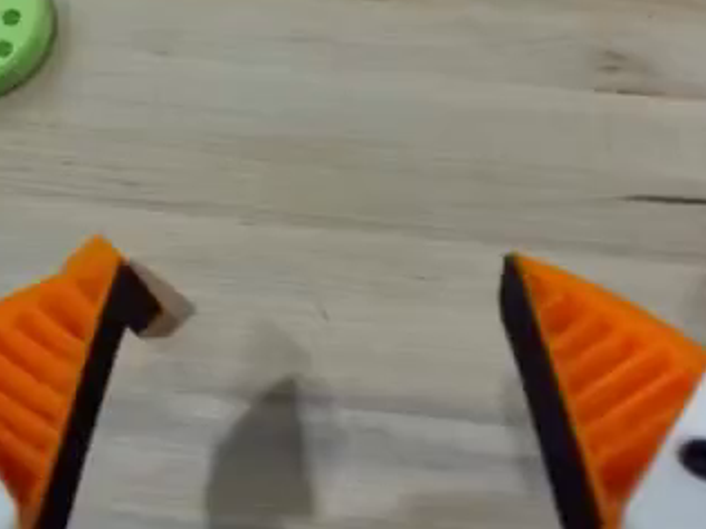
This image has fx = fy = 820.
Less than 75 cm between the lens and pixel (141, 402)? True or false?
true

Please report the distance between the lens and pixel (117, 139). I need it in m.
Around 0.423 m.

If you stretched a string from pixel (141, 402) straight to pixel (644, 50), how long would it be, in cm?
About 32.3 cm.

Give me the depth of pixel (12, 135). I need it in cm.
Roughly 42.2 cm.

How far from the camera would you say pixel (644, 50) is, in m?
About 0.450 m from the camera.

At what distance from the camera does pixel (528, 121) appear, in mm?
It's roughly 436 mm from the lens.

